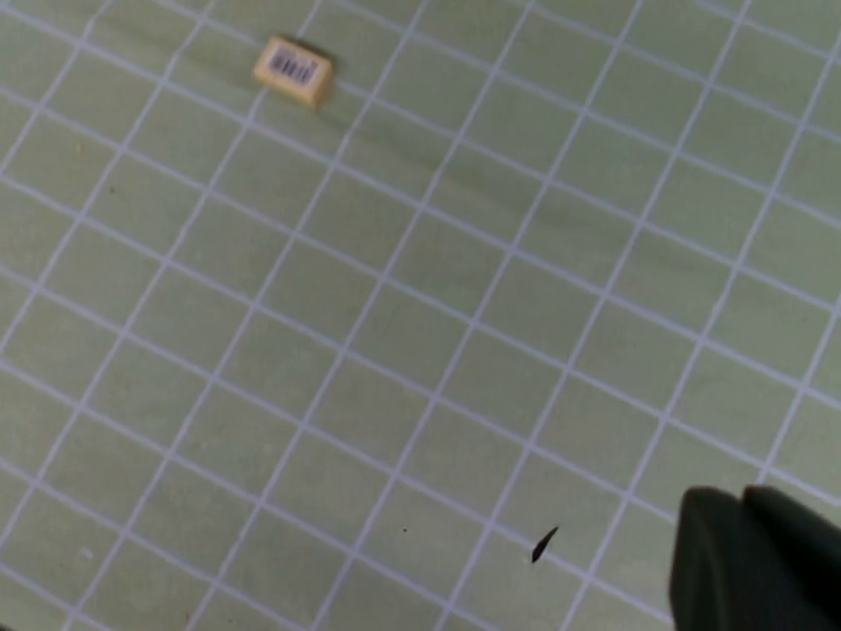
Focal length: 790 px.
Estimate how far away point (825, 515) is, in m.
0.365
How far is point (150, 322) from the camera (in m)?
0.385
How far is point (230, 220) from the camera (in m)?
0.393
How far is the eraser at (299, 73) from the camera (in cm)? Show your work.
Actual span ≈ 3.8 cm
Edge pixels: (261, 54), (327, 87)
Span in pixels = √((327 - 261)² + (87 - 54)²) = 74 px
Depth = focal length × actual span / span in pixels = 790 × 3.8 / 74 = 40.6 cm
